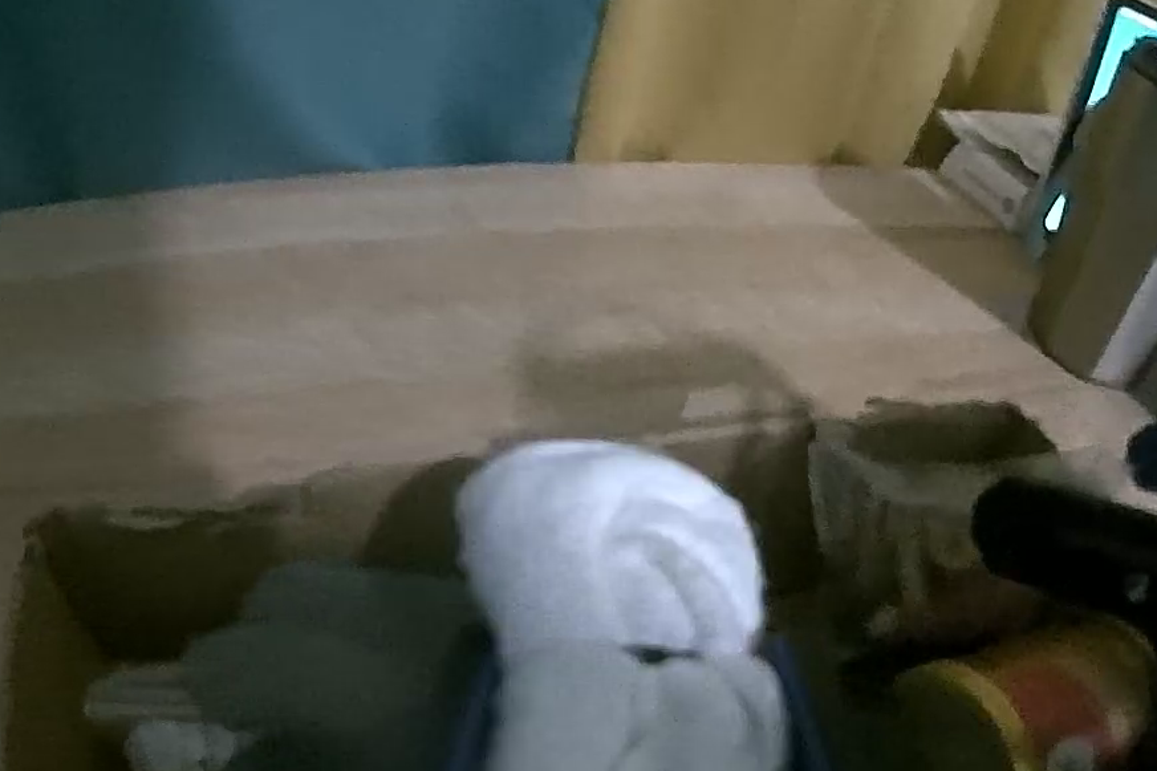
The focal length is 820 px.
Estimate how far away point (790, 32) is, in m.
0.397
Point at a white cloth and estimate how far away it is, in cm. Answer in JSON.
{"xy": [583, 542], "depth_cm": 12.0}
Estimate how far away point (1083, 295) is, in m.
0.344
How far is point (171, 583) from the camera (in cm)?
15.5
